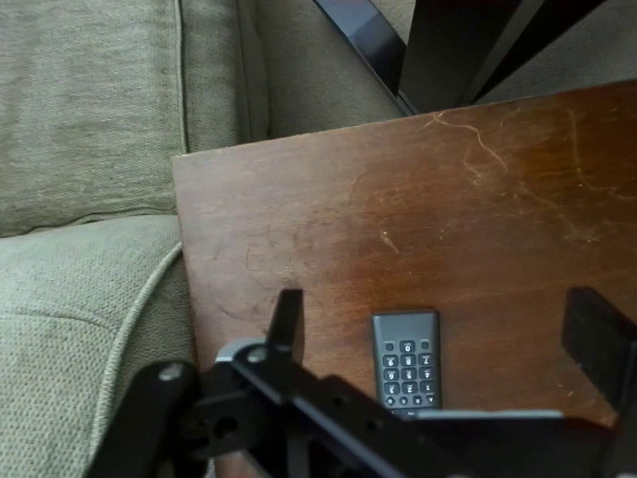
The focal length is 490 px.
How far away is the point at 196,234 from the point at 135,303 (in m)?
0.07

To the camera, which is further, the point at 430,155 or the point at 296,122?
the point at 296,122

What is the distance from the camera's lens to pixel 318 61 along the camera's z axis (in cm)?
94.9

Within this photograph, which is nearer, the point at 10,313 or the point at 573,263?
the point at 10,313

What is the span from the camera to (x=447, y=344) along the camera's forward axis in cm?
37.3

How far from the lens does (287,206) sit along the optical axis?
391 millimetres

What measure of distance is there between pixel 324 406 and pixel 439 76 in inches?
22.48

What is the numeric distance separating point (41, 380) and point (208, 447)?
0.24 metres

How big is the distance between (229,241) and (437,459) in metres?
0.34

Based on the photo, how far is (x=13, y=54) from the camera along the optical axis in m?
0.57

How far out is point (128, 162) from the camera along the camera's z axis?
562 mm

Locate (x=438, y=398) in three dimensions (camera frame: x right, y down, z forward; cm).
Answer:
(8.8, 11.6, 35.1)

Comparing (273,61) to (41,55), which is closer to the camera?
(41,55)

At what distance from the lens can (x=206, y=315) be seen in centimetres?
39.7

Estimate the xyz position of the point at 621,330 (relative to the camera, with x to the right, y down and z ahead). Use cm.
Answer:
(8.0, 2.4, 12.4)

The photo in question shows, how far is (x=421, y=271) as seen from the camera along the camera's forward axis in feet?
1.24

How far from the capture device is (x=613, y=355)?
0.13 meters
